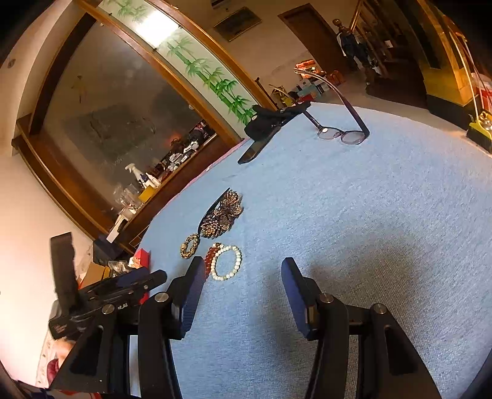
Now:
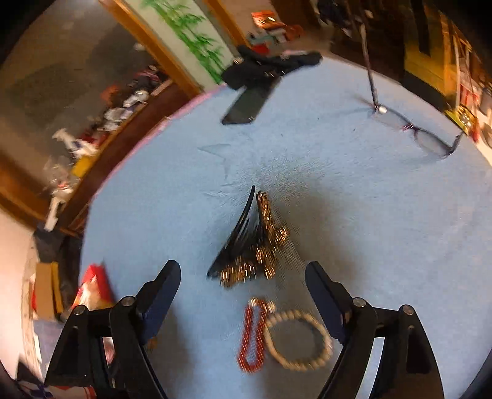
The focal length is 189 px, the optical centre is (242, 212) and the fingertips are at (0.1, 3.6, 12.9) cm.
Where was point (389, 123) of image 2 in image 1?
[327, 137]
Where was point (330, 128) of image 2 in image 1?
[289, 153]
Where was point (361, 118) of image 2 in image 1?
[309, 141]
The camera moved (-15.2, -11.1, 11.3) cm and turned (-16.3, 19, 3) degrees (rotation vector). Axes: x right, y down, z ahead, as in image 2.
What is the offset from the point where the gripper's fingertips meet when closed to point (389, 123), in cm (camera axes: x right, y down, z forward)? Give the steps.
Match in image 1: (327, 137)
Lens distortion: too large to triangulate
Depth ≈ 17.6 cm
Right of the camera ≈ 19.8 cm
Down from the camera ≈ -12.0 cm
Offset = (right, down, depth) - fingertips = (19.8, -12.0, 17.6) - (0.1, 3.6, 12.9) = (19.7, -15.6, 4.7) cm
Between the fingers? no
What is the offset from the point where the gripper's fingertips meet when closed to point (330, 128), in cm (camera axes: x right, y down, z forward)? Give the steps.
Match in image 1: (289, 153)
Lens distortion: too large to triangulate
Depth ≈ 21.8 cm
Right of the camera ≈ 11.9 cm
Down from the camera ≈ -11.3 cm
Offset = (right, down, depth) - fingertips = (11.9, -11.3, 21.8) - (0.1, 3.6, 12.9) = (11.8, -14.9, 8.9) cm
Between the fingers? no
